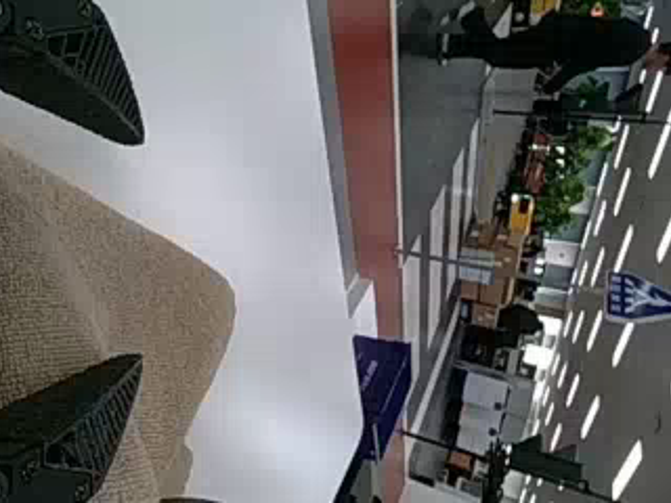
What's the as-the-crow-flies distance from the surface at x=198, y=181 to the surface at x=240, y=154?
Approx. 0.2 feet
Tell me how far it is between the surface at x=533, y=216 and the towel near x=84, y=273.
Approx. 30.2 feet
Work out how far the towel near x=84, y=273 is from the camera's viewpoint.
Approx. 0.8 feet
what is distance of the surface at x=542, y=237 to the camera
Approx. 28.2 feet
